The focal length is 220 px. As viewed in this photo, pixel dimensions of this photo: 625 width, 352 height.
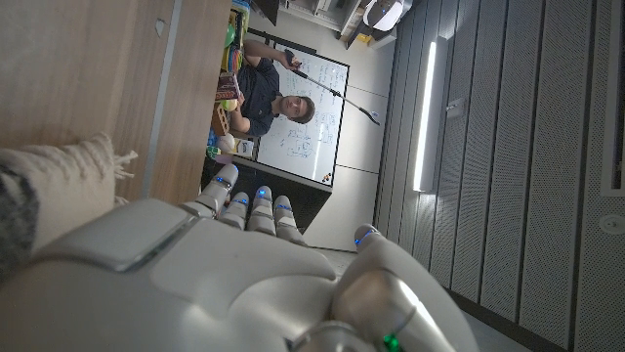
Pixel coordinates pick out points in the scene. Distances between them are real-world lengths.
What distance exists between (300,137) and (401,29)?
179.1cm

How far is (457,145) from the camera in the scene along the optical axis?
5.379ft

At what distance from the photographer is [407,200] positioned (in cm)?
206.9

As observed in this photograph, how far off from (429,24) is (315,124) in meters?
1.43

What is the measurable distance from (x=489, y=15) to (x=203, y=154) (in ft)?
6.96

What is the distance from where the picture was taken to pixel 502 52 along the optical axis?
1415 millimetres

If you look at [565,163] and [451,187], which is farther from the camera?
[451,187]

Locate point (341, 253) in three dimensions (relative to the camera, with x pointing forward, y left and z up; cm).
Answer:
(238.4, -36.4, -73.8)

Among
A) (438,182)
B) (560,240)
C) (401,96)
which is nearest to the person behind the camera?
(560,240)

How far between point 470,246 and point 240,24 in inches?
67.91

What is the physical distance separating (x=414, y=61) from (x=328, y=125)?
1.11 metres

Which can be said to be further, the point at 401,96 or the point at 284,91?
the point at 401,96

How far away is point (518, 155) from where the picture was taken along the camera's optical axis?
49.03 inches

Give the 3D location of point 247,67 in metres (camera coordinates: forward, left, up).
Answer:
(1.446, 0.406, 0.699)

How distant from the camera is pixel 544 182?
3.653 feet

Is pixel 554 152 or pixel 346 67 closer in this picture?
pixel 554 152

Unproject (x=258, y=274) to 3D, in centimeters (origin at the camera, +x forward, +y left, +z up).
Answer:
(6.1, 1.4, -2.4)

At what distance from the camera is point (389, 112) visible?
101.17 inches

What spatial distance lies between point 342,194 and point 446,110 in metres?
1.23

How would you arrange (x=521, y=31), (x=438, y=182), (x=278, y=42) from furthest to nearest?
(x=278, y=42) > (x=438, y=182) > (x=521, y=31)

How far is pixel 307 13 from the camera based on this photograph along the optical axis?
2.18m

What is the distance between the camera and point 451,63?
5.911ft

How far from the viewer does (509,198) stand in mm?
1255
